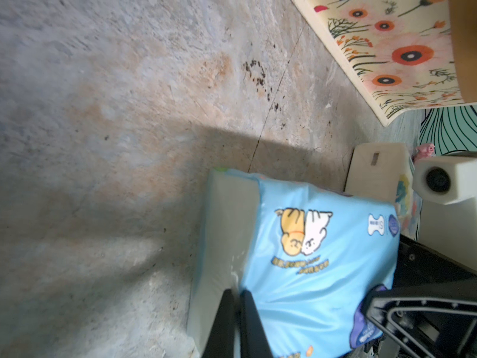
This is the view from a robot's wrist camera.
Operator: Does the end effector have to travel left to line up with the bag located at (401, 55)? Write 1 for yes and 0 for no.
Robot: 0
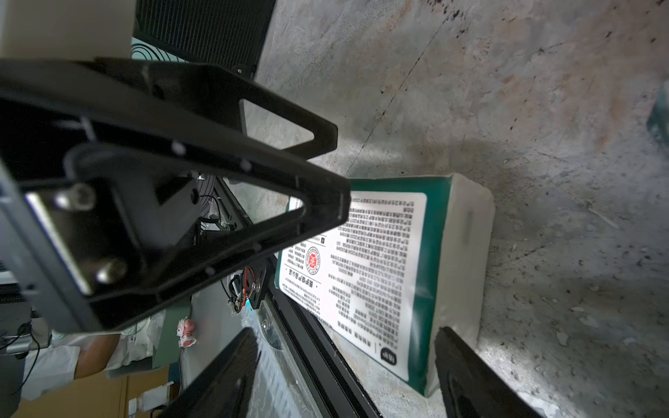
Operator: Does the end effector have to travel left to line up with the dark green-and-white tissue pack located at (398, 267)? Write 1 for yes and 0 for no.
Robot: 0
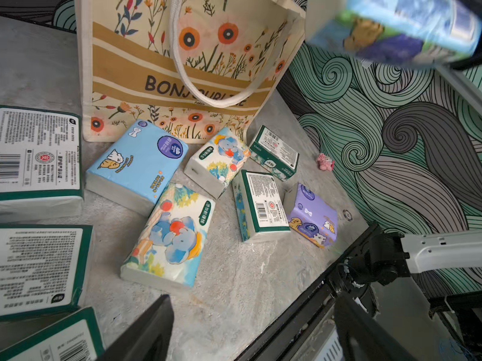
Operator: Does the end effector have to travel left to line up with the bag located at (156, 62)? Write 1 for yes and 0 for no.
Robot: 1
